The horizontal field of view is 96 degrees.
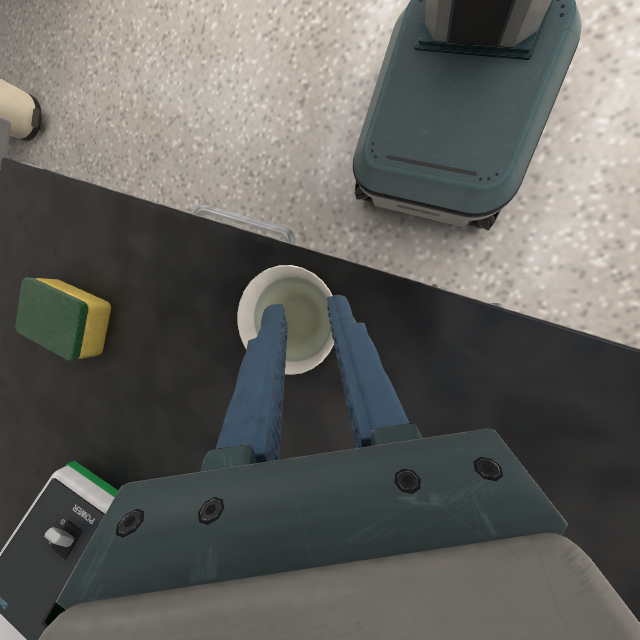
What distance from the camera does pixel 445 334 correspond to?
21.5 centimetres

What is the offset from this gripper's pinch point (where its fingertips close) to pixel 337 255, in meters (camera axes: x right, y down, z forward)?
(0.077, -0.252, 0.961)

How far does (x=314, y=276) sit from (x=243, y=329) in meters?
0.07

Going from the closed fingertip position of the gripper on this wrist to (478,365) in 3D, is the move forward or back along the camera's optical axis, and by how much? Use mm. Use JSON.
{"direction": "forward", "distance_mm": 42}

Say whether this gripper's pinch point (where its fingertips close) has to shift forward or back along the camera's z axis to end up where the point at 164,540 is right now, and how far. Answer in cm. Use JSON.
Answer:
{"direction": "back", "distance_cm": 11.9}

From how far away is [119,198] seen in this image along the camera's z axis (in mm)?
302

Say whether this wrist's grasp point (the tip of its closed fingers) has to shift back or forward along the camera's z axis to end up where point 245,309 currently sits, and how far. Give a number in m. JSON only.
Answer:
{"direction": "forward", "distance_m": 0.064}

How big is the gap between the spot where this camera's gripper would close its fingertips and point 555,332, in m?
0.17

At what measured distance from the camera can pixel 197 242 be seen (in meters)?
0.28

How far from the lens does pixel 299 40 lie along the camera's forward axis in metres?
1.12

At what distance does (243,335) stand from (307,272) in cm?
7.4

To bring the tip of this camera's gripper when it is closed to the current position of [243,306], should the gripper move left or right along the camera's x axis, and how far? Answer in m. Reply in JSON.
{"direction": "left", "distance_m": 0.054}

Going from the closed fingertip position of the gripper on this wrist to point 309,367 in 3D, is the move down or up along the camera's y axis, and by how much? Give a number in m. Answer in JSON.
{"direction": "down", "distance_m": 0.040}

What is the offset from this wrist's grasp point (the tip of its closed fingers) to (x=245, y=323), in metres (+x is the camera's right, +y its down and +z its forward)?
(-0.053, 0.007, 0.066)

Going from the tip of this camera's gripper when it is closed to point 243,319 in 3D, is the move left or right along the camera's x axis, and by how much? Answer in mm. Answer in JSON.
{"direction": "left", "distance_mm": 55}

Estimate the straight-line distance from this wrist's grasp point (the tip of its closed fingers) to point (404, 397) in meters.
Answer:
0.12

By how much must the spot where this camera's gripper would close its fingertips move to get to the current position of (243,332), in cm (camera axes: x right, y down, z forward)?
(-5.4, 1.4, 6.3)

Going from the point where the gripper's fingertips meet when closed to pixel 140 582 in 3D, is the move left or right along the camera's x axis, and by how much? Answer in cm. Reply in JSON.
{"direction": "left", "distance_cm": 2.0}

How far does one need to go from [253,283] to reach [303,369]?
0.256ft

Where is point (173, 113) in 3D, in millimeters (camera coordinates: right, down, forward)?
(-677, -955, 1315)
